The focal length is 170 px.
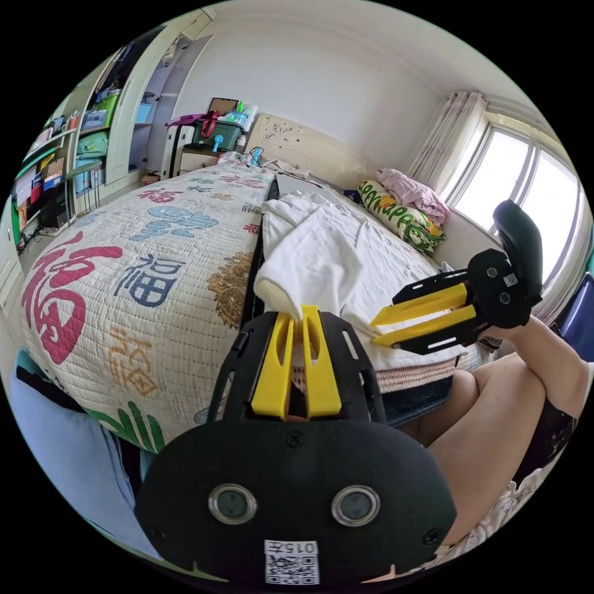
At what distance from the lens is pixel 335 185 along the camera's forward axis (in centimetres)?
201.2

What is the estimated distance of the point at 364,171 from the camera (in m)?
1.90

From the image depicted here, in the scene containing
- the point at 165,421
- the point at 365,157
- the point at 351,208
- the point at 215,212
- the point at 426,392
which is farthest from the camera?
the point at 365,157

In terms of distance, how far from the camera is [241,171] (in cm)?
94.8

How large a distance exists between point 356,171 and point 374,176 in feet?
0.96

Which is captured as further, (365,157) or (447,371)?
(365,157)

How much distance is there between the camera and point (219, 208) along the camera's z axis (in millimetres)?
379

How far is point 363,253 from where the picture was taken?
0.44 meters

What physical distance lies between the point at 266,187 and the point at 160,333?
826 mm

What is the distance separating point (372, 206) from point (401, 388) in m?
1.89

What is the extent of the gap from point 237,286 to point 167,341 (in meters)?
0.11

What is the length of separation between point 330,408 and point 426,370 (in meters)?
0.30

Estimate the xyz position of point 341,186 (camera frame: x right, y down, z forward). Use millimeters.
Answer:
(572, -1593, 2030)

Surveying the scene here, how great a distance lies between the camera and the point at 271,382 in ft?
0.23

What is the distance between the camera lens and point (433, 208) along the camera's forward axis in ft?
3.96

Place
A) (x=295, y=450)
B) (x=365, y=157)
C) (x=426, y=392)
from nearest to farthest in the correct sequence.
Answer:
(x=295, y=450), (x=426, y=392), (x=365, y=157)

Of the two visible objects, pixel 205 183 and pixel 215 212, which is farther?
pixel 205 183

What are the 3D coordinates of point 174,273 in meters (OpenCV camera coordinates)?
(-0.167, -0.039, 0.193)

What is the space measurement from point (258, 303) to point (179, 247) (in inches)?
6.88

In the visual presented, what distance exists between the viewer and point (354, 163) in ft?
5.98

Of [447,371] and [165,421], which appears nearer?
[165,421]

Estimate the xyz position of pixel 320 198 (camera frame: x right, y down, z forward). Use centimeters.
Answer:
(8.7, -44.8, 66.9)

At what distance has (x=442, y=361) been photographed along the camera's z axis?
0.906 feet
